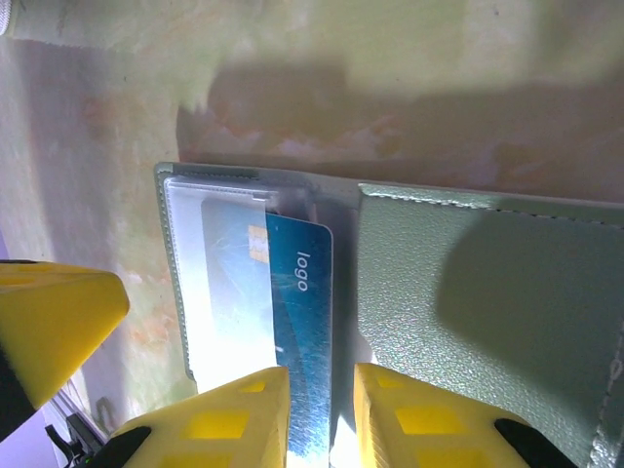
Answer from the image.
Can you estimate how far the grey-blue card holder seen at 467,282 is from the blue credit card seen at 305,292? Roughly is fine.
4 centimetres

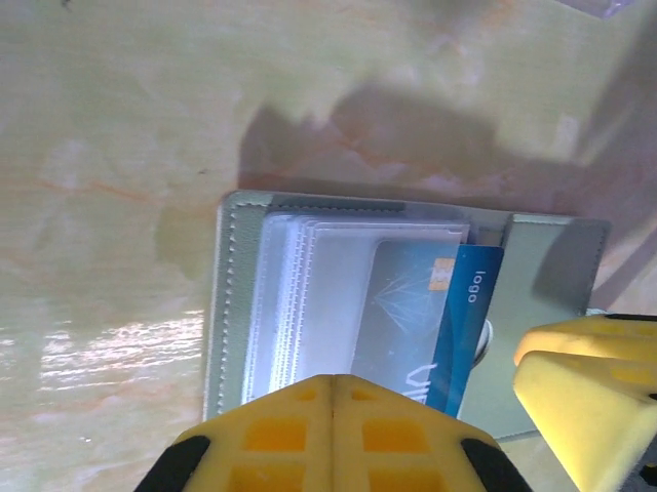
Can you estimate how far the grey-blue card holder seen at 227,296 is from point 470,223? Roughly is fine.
8 centimetres

